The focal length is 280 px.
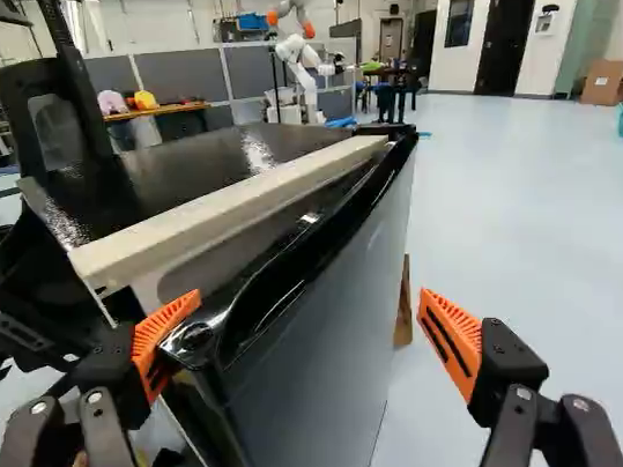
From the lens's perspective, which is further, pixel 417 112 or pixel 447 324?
pixel 417 112

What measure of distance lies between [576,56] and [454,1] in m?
2.836

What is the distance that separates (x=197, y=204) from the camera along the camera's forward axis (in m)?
0.246

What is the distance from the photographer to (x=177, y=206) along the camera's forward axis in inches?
10.15

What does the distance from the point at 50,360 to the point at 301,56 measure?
2758 mm

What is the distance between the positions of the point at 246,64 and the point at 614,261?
331.4 cm

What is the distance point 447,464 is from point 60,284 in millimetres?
993

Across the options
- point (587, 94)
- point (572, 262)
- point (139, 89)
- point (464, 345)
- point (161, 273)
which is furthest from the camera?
point (587, 94)

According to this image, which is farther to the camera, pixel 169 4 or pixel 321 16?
pixel 321 16

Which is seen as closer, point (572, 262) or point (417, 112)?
point (572, 262)

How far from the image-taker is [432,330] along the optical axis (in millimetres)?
160

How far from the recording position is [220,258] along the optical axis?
0.244 m

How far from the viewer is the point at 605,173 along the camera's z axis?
87.36 inches

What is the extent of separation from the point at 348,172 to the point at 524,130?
169.54 inches

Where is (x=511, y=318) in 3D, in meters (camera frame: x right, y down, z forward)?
(0.793, 0.338, 1.085)

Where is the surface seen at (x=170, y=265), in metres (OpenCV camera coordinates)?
(-0.108, 0.025, 0.209)

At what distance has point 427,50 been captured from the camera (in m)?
7.022

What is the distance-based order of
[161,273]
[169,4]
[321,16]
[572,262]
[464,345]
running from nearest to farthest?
[464,345]
[161,273]
[572,262]
[169,4]
[321,16]

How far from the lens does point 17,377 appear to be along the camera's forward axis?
958mm

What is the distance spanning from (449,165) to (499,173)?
0.426 metres

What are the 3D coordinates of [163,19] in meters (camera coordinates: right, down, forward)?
(-3.157, -4.577, 5.805)

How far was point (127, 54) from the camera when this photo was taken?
2354 mm

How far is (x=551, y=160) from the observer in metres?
2.580
